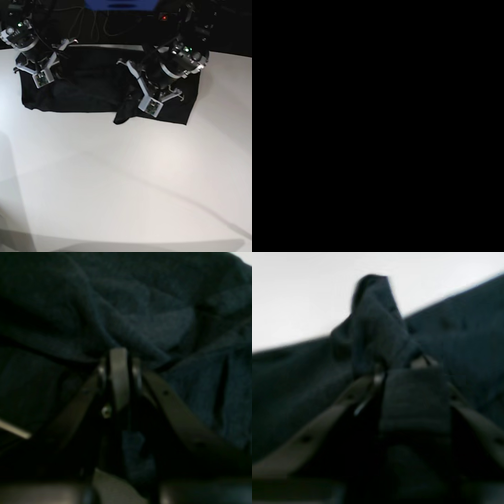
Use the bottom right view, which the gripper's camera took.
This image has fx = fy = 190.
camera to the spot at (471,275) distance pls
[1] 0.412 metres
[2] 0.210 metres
2
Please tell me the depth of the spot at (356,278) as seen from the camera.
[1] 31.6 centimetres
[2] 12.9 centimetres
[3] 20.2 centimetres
3
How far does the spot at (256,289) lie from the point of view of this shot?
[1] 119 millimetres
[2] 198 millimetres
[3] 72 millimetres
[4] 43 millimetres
2
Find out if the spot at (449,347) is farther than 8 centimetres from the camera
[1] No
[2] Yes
2
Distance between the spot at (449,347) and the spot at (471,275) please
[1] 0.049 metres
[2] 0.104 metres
2
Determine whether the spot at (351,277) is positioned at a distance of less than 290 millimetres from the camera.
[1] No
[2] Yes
2
